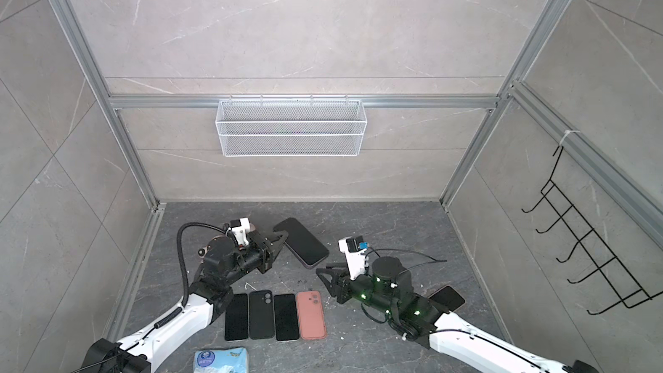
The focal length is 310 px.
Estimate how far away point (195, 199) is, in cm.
126.6
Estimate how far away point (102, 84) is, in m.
0.883
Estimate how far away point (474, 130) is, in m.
1.038
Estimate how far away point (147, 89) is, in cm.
92.1
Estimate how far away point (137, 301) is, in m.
0.960
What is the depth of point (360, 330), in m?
0.900
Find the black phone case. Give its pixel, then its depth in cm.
(261, 303), 95.1 cm
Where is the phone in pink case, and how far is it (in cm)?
(286, 322), 90.1 cm
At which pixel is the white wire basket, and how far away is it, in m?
(283, 133), 0.956 m
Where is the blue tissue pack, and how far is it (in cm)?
(237, 358), 79.4 cm
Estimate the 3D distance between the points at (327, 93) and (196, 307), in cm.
72.8
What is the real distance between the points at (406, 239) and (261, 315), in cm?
59.4
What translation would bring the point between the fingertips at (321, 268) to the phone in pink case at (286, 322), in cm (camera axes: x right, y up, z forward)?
-8.7, -17.8, 13.8
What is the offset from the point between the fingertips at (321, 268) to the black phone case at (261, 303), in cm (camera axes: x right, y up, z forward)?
-16.5, -13.3, 18.7
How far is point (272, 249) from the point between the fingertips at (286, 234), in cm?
7.8
